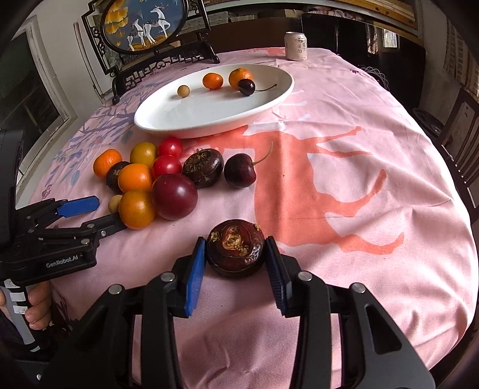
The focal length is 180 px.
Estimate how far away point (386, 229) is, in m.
0.101
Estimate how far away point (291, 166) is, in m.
0.165
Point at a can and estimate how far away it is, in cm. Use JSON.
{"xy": [293, 49], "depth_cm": 37.0}
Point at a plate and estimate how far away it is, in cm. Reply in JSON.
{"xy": [207, 112], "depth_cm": 24.7}
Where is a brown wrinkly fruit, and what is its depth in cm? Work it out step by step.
Position in the image: (235, 243)
Edges: (206, 247), (262, 250)
Size in the image = √((262 - 206)² + (250 - 247)²) = 56 px
True size ≈ 3.5 cm
Depth = focal length × true size / size in the image = 180 × 3.5 / 56 = 11.2 cm
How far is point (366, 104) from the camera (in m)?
0.205
